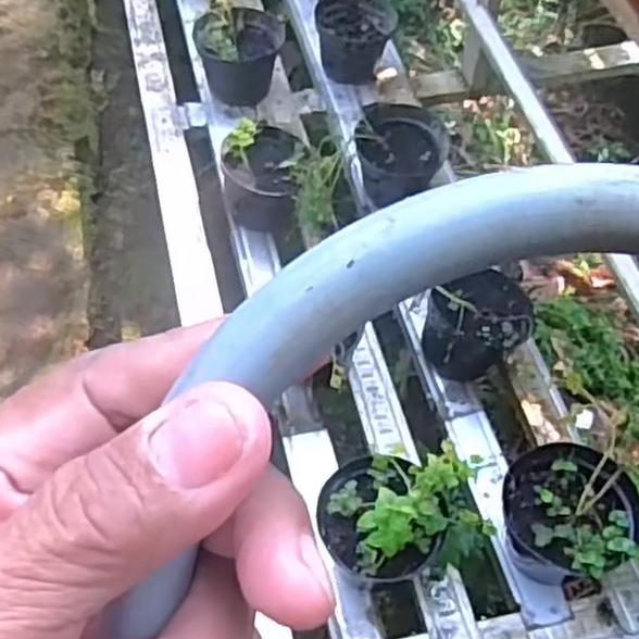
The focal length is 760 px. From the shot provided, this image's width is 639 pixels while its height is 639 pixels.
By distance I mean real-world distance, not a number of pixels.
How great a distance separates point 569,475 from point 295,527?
1.003 meters

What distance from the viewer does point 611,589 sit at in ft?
3.433

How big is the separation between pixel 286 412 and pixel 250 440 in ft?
3.581

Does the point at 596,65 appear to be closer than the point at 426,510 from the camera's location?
No

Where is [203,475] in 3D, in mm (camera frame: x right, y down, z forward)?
(-18, 24, 117)

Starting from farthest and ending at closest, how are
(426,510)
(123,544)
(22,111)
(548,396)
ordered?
(22,111)
(548,396)
(426,510)
(123,544)

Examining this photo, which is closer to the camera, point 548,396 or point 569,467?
point 569,467

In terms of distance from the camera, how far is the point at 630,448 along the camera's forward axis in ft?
5.078

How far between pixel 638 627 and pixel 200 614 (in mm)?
1055

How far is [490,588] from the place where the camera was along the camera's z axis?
1.132 metres

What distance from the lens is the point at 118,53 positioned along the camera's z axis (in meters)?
2.141

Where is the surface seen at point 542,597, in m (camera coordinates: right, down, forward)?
(0.310, 0.386, 1.040)

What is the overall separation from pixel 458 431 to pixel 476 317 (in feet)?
0.617

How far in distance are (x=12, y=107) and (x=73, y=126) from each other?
0.517ft

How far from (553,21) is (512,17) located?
150mm

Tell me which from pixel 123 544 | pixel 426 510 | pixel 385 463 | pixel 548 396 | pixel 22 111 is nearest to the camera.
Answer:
pixel 123 544

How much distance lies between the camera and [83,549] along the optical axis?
111 millimetres

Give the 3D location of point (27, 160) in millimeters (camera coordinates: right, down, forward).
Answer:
(-707, -383, 1878)

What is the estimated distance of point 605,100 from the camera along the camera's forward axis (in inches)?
78.68

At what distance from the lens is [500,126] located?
78.98 inches

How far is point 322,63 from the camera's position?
165.4cm

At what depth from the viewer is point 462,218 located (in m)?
0.131

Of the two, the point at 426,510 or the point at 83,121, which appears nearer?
the point at 426,510
